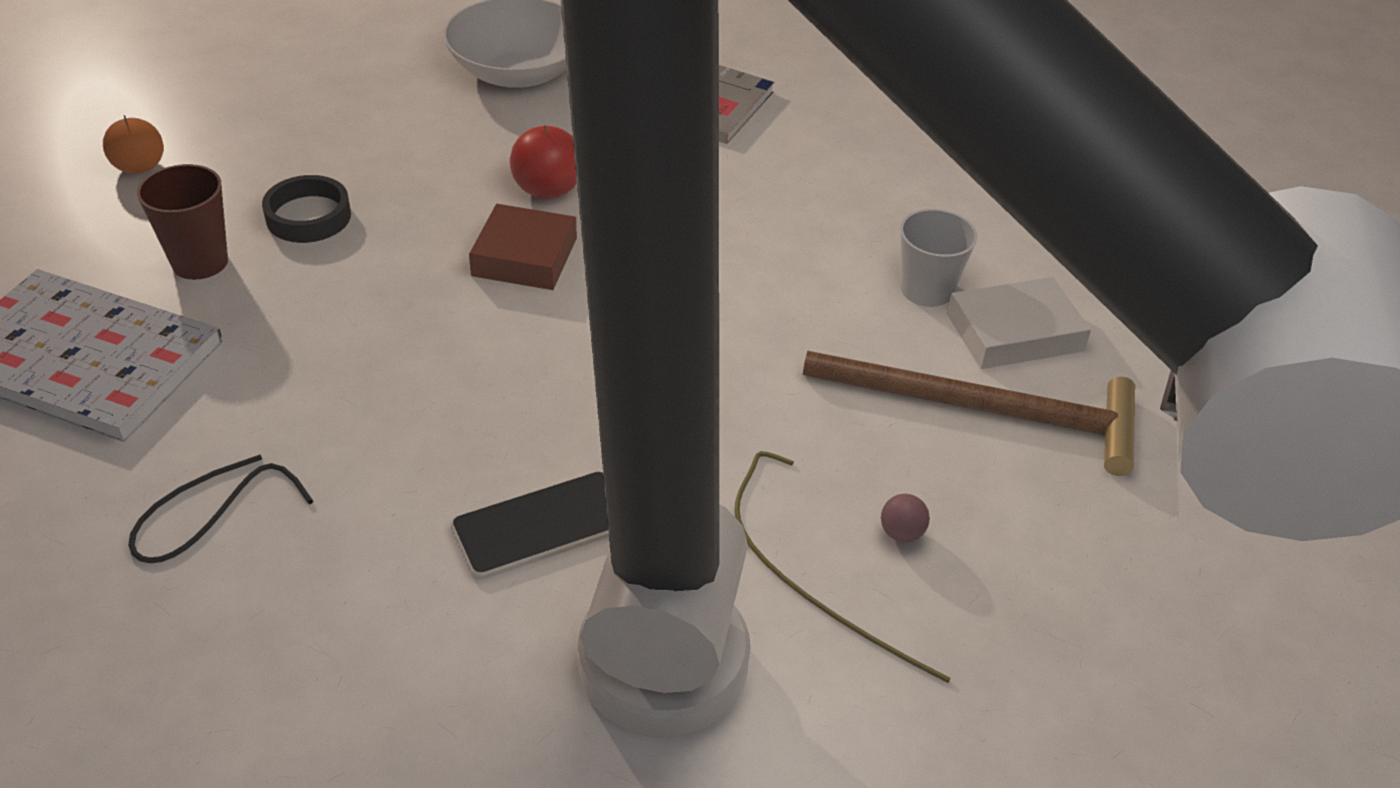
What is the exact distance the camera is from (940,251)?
4.725ft

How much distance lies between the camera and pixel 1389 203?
5.229 feet

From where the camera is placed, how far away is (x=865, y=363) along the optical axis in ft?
4.33

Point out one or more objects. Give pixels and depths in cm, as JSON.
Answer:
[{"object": "cup", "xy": [190, 228], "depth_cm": 134.9}, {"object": "bowl", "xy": [509, 41], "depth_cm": 175.0}]

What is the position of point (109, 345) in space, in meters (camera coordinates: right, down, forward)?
(-0.570, -0.047, 1.300)

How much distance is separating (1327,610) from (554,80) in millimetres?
1079

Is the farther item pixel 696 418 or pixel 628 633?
pixel 628 633

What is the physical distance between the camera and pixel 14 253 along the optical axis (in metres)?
1.42

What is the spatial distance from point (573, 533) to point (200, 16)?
3.372 feet

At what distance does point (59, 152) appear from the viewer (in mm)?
1552

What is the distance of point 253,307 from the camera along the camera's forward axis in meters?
1.38

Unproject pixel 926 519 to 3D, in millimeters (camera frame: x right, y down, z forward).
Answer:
(197, 109, 1172)

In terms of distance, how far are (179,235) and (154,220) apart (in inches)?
1.07

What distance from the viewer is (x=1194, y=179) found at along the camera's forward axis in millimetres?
546

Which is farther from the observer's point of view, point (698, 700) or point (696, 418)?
point (698, 700)

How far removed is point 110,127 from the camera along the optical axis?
149.8cm

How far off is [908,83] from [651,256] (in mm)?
221

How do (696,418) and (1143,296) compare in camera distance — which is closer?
(1143,296)
